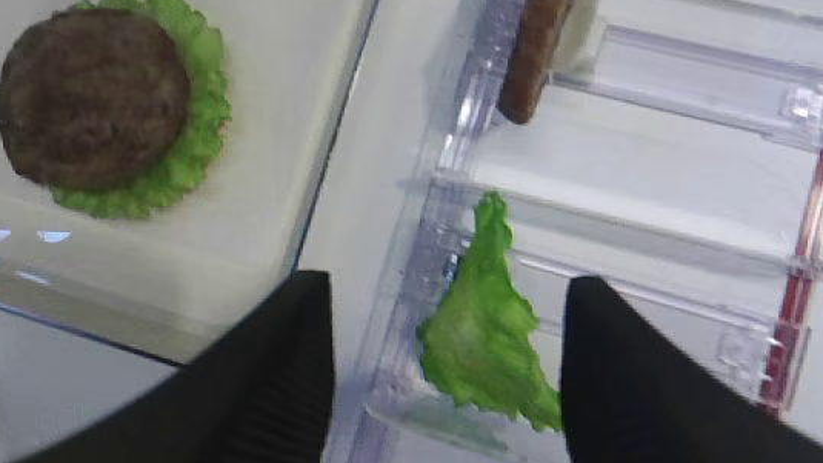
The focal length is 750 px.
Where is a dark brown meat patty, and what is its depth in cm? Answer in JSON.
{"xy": [93, 93], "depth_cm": 34.7}
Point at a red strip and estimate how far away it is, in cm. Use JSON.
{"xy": [814, 231], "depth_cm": 34.0}
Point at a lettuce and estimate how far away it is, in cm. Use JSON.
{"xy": [179, 174], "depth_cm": 35.5}
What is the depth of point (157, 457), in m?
0.066
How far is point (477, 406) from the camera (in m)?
0.335
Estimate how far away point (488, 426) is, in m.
0.347
